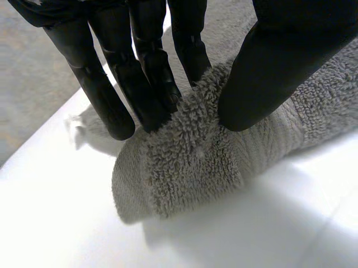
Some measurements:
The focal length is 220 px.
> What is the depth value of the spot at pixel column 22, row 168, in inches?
15.6 in
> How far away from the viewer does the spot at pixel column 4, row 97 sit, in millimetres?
452 mm
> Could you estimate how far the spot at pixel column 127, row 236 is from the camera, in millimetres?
189 mm
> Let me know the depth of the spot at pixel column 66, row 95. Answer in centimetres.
51.3 cm
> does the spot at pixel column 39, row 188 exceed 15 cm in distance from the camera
yes
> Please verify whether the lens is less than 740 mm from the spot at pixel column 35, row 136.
yes
